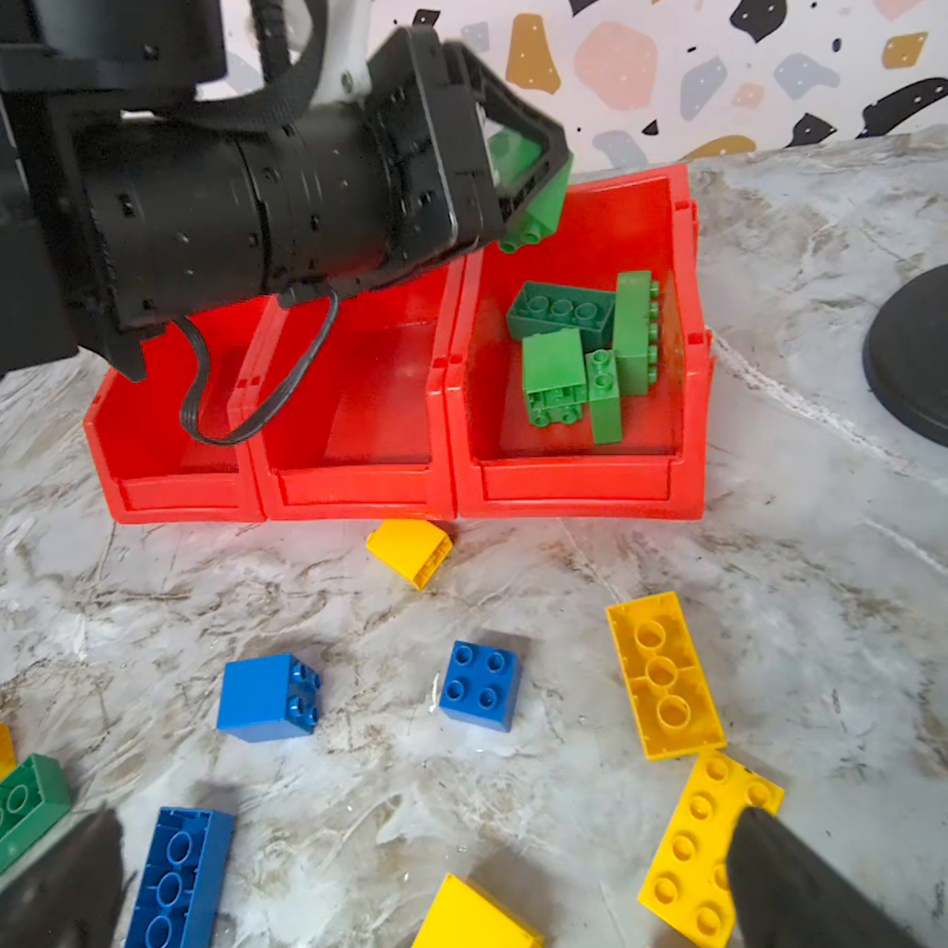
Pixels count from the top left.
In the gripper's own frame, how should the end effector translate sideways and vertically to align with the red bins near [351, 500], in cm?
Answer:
left: 3.9; down: 7.4
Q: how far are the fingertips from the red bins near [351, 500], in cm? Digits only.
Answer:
26.2
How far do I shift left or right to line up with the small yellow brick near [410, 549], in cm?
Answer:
left: 0.5
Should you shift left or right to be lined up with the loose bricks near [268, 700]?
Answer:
left
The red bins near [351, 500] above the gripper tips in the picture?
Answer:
yes
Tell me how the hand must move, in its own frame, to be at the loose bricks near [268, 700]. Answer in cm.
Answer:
left: 7.6; down: 13.8; forward: 16.9
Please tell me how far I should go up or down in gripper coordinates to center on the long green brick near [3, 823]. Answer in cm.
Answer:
down: 21.3
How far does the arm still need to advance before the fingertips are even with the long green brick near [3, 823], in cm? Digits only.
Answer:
16.2
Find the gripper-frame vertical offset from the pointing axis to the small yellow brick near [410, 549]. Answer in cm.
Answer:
down: 9.4
